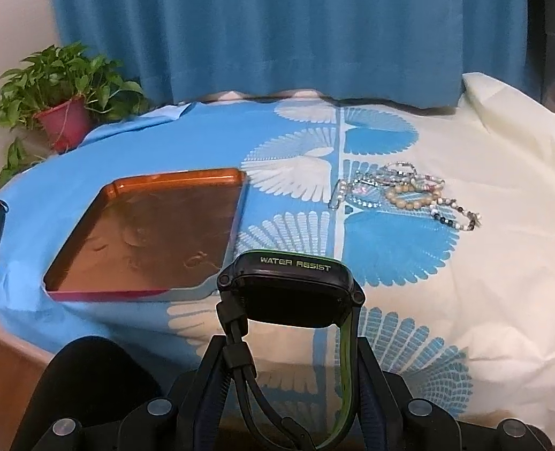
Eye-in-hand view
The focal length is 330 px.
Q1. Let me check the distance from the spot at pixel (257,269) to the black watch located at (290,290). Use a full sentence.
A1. The distance of the spot at pixel (257,269) from the black watch located at (290,290) is about 1.4 cm.

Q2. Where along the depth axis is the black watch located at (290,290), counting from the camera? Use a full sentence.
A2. From the lens, the black watch located at (290,290) is about 11.7 cm away.

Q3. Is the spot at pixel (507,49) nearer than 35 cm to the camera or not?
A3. no

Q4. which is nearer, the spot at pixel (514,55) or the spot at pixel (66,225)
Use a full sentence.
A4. From the camera's viewpoint, the closer of the spot at pixel (514,55) and the spot at pixel (66,225) is the spot at pixel (66,225).

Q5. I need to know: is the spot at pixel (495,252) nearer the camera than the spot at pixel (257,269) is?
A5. no

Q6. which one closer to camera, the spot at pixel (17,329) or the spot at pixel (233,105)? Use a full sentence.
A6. In this photo, of the spot at pixel (17,329) and the spot at pixel (233,105), the one closer to the camera is the spot at pixel (17,329).

